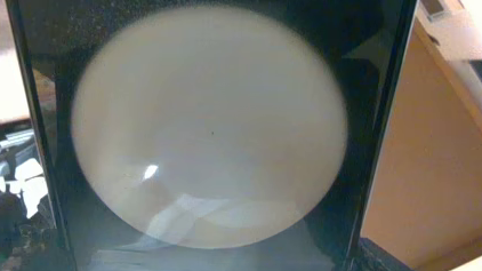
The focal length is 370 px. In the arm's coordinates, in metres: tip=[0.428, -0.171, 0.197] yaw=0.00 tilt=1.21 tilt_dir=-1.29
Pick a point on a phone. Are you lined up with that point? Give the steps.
Phone: at (211, 30)
Going straight down, the gripper lands at: (210, 255)
Gap right in the picture ≈ 0.030 m
Gap up in the picture ≈ 0.026 m
Picture right, in the arm's axes = (cos(yaw), sin(yaw)) = (cos(0.00), sin(0.00)) = (1.000, 0.000)
Picture up, in the arm's axes = (-sin(yaw), cos(yaw)) = (0.000, 1.000)
Move = gap right × picture right + gap up × picture up = 0.030 × (1.000, 0.000) + 0.026 × (0.000, 1.000) = (0.030, 0.026) m
Target = tip + move = (0.428, -0.171) + (0.030, 0.026) = (0.458, -0.145) m
Length of the move = √(0.030² + 0.026²) = 0.040 m
Lined up (within 0.02 m)? 0.040 ≥ 0.02, so no
